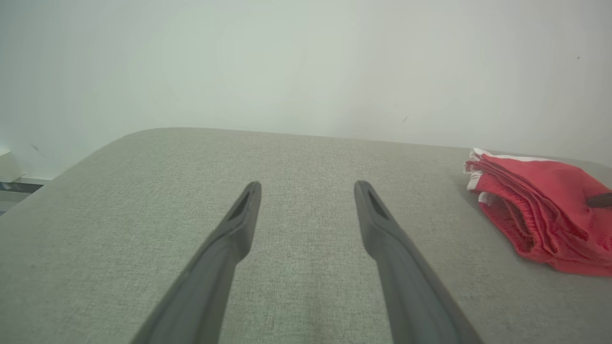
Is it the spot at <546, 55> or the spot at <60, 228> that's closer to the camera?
The spot at <60, 228> sits closer.
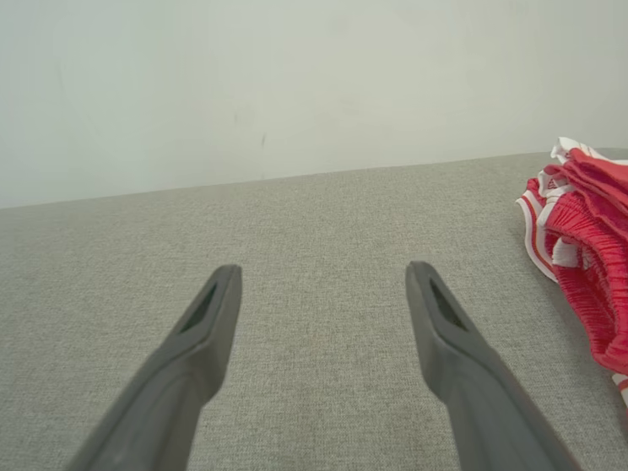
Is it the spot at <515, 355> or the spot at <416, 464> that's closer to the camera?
The spot at <416, 464> sits closer.
